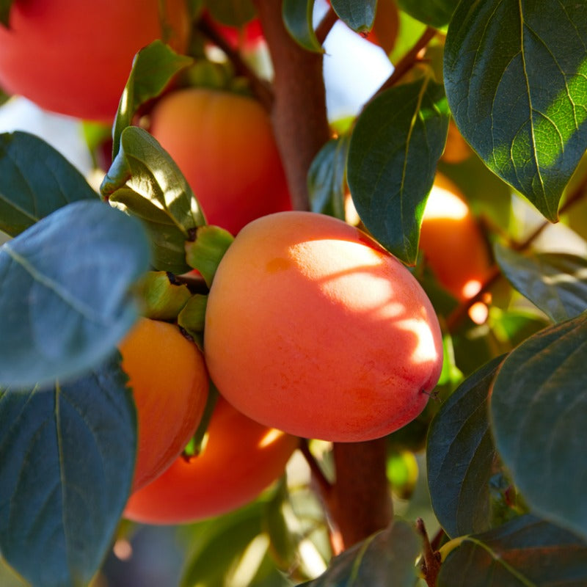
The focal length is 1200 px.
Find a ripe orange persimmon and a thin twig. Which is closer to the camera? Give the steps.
Ripe orange persimmon: pixel (321, 331), depth: about 33.6 cm
Thin twig: pixel (238, 64), depth: about 50.2 cm
Comparison: 33.6 < 50.2
Answer: ripe orange persimmon
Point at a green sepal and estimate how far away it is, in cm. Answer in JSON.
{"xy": [208, 250], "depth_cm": 37.2}
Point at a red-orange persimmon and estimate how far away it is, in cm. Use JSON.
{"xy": [215, 472], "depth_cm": 42.0}
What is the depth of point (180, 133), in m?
0.467
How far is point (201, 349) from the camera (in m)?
0.366
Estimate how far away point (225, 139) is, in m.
0.465
